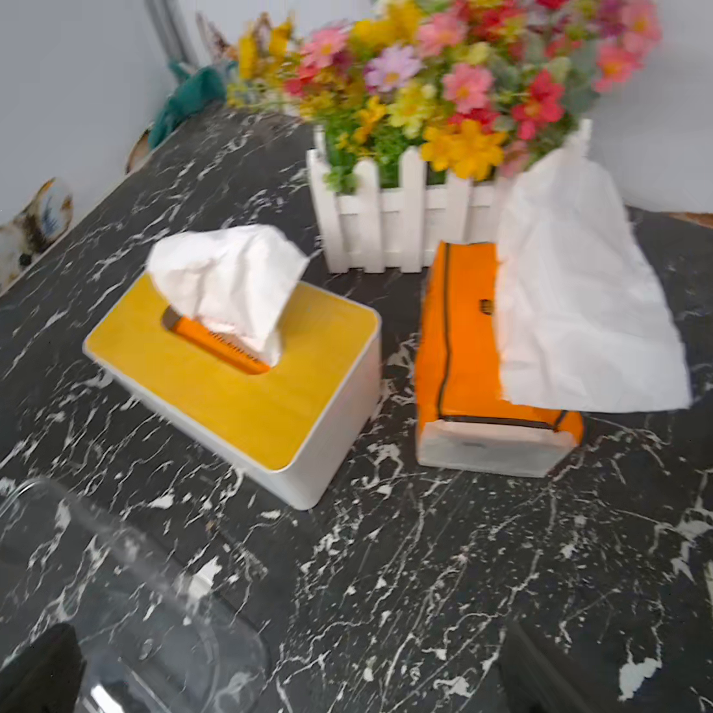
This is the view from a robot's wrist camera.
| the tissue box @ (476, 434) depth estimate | 27.9 cm |
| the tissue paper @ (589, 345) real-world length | 14.6 cm |
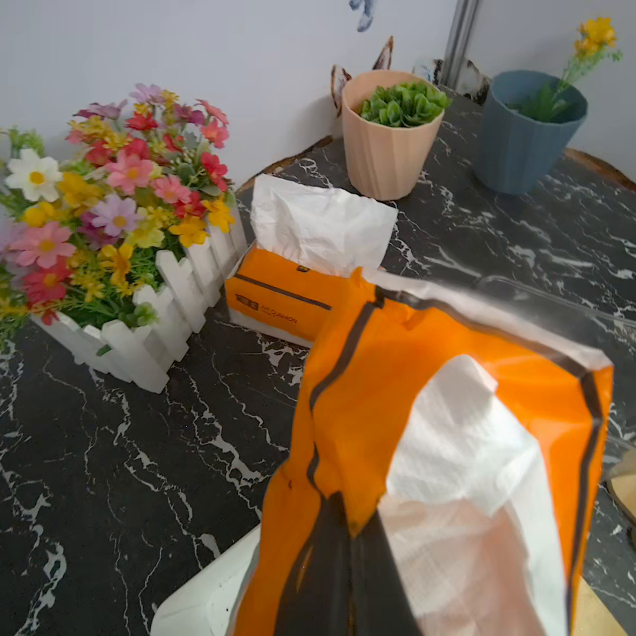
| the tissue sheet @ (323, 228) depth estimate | 34.5 cm |
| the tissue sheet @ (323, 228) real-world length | 13.7 cm |
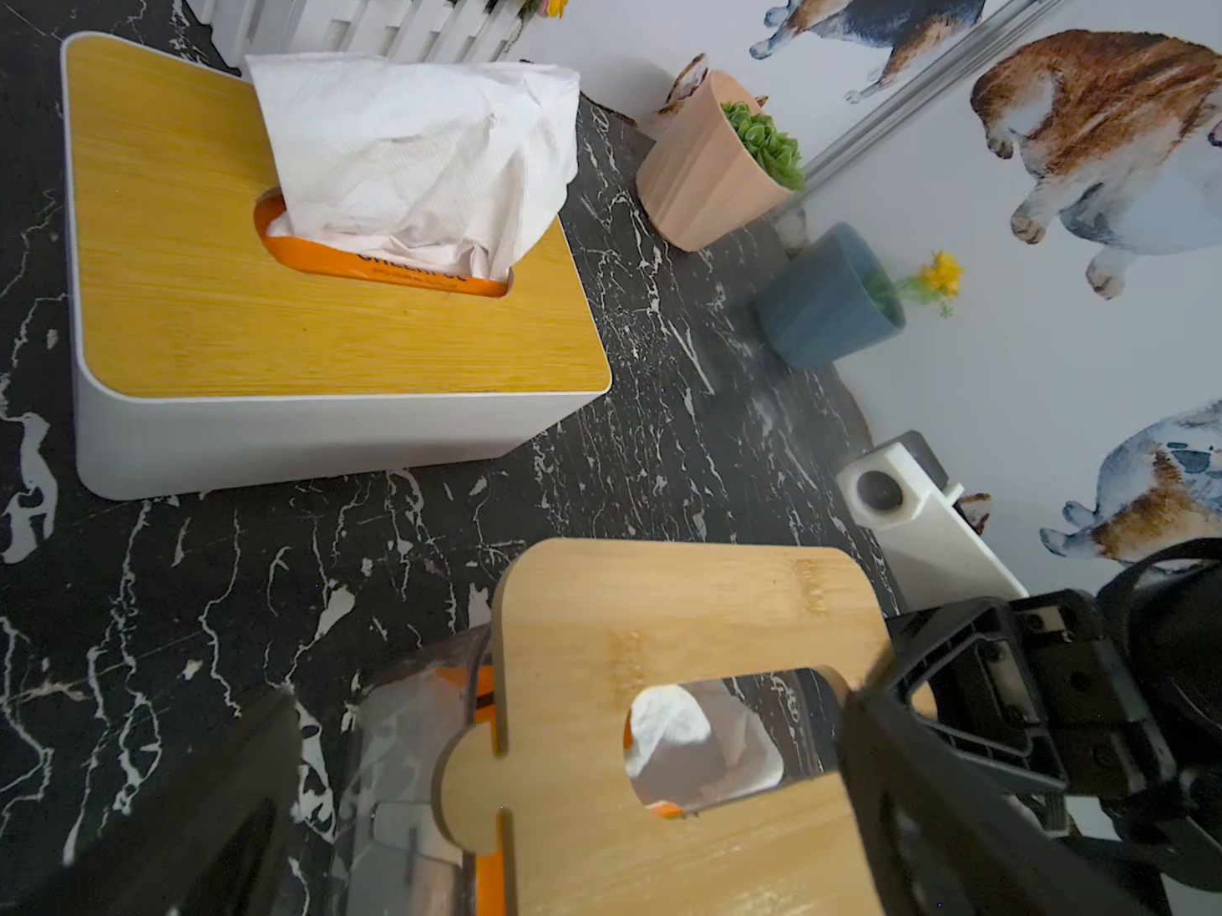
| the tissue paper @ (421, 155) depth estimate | 20.6 cm |
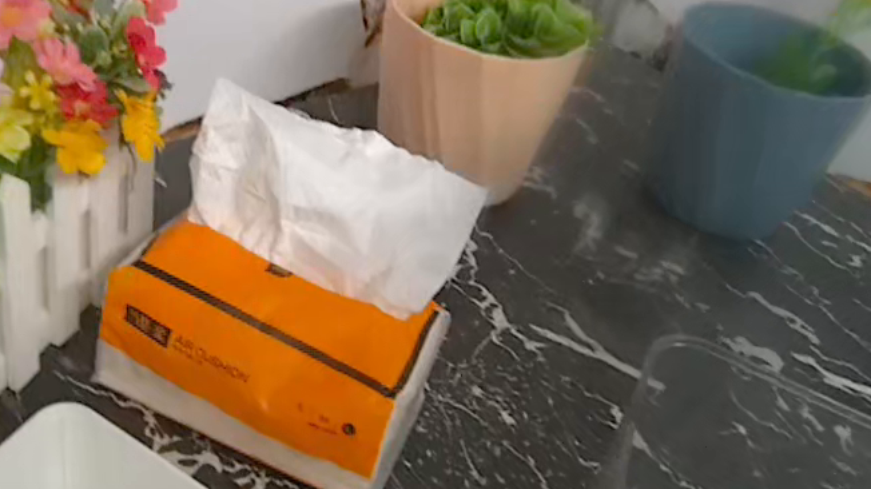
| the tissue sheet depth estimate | 43.1 cm |
